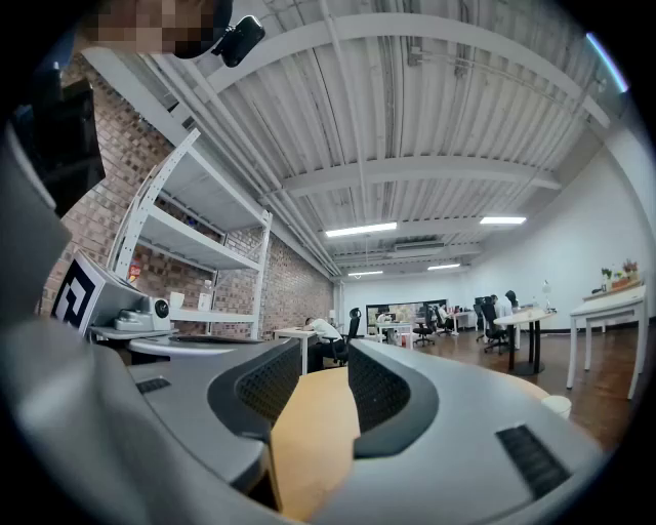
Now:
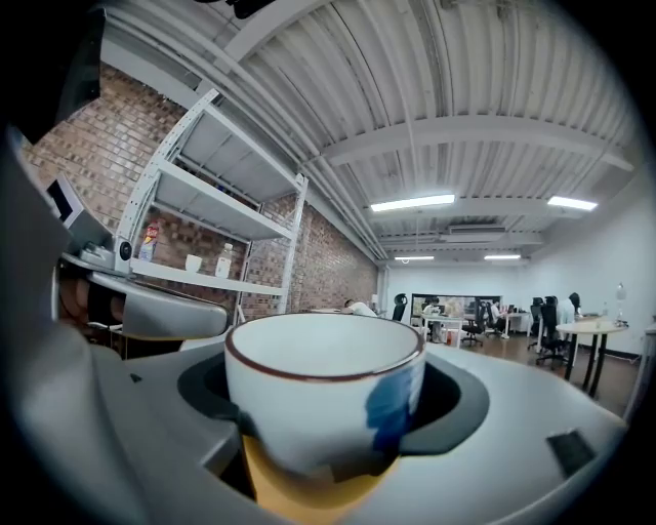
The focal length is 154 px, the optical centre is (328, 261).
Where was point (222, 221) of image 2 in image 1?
[194, 254]
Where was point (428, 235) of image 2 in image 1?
[377, 253]
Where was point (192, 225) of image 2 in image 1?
[162, 256]
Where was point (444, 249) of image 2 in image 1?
[391, 263]
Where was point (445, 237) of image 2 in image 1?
[391, 254]
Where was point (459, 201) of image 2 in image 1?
[403, 224]
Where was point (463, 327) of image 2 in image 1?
[414, 330]
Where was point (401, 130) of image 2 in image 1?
[354, 170]
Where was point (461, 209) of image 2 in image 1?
[405, 231]
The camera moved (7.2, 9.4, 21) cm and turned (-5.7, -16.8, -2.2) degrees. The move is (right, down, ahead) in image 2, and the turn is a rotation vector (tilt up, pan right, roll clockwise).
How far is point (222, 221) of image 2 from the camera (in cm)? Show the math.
Match in image 1: (194, 254)
Lens distortion: too large to triangulate
Depth ≈ 95.0 cm
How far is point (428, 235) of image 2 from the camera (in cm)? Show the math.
Match in image 1: (377, 253)
Lens distortion: too large to triangulate
Depth ≈ 339.2 cm
